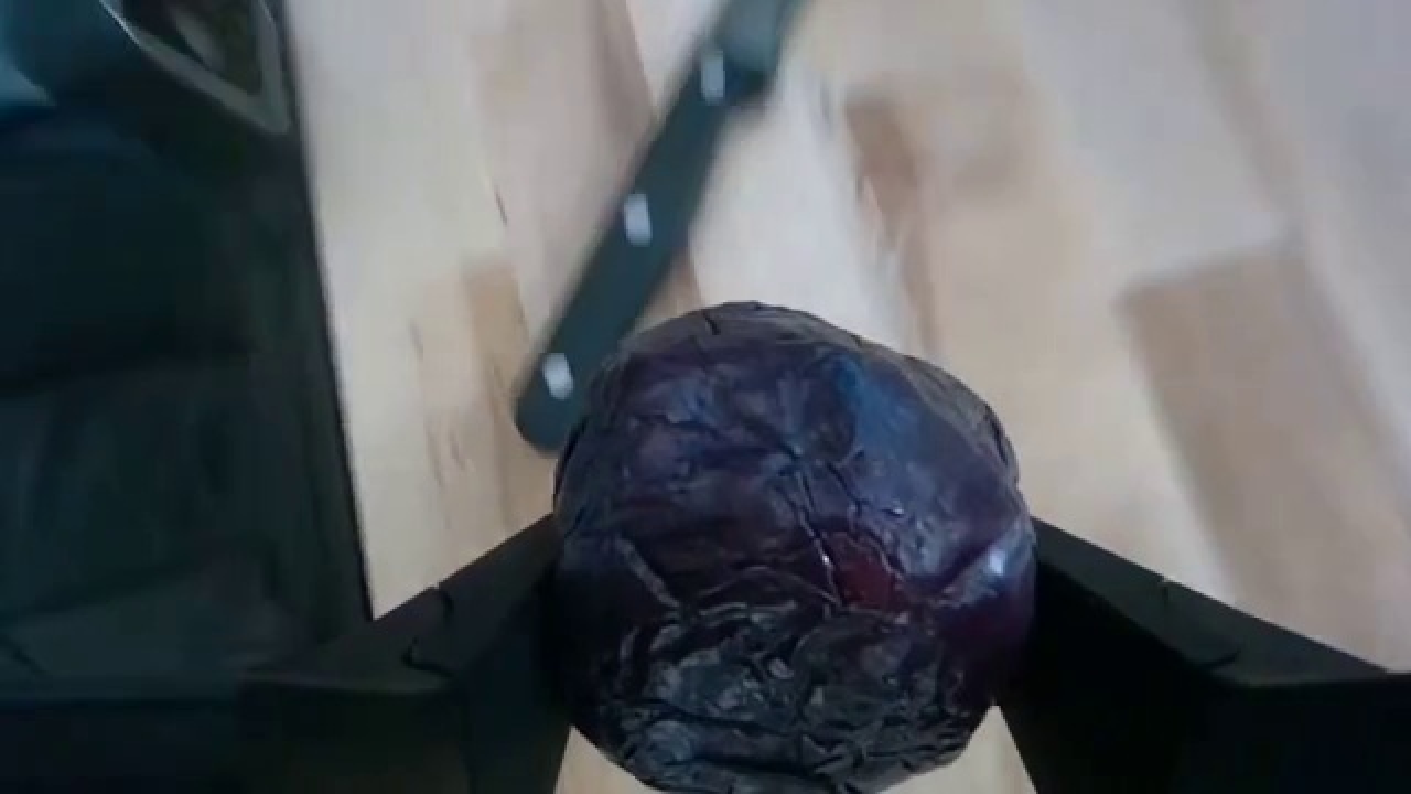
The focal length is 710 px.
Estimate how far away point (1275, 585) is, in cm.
14.5
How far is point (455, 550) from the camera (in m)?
0.172
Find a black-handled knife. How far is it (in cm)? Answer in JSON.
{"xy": [728, 80], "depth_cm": 17.0}
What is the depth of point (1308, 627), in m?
0.143
